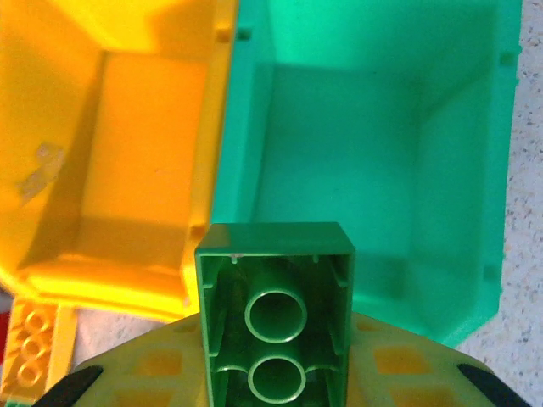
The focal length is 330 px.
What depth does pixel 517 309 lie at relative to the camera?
20.4 cm

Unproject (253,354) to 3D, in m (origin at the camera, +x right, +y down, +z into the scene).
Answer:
(-0.004, 0.033, 0.074)

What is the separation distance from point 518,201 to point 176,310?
8.58 inches

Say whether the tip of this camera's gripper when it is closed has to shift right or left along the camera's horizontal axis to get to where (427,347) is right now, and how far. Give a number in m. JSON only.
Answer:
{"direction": "right", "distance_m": 0.032}

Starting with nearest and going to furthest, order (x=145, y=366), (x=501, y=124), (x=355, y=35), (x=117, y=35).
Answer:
(x=145, y=366) → (x=501, y=124) → (x=355, y=35) → (x=117, y=35)

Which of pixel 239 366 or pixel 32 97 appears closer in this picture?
pixel 239 366

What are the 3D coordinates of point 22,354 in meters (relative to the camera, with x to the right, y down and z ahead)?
(-0.157, 0.092, 0.206)

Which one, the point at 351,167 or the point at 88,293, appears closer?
the point at 88,293

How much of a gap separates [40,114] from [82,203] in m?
0.07

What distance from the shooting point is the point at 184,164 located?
0.729 feet

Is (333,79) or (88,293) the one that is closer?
(88,293)

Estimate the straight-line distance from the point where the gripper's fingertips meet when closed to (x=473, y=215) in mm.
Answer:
101

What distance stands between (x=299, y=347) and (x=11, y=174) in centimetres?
17.5

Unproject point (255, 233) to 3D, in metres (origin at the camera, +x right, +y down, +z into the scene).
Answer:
(-0.004, 0.006, 0.076)

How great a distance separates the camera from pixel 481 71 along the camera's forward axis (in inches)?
5.77

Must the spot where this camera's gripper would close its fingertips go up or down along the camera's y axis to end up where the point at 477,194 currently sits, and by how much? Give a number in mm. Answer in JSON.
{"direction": "up", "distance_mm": 40}

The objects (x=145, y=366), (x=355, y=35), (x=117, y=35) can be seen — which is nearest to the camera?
(x=145, y=366)

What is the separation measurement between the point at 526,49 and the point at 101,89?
0.28 metres

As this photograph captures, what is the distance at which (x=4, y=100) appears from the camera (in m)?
0.16

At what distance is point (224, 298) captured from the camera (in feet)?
0.27

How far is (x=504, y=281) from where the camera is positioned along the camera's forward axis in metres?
0.21

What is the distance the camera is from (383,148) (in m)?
0.21

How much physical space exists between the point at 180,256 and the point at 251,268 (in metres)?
0.15

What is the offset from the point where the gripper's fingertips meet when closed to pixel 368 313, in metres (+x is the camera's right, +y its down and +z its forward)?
(0.055, 0.028, 0.101)

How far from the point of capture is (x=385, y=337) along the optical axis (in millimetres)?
74

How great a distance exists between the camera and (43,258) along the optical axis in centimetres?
19.6

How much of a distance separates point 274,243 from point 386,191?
6.27 inches
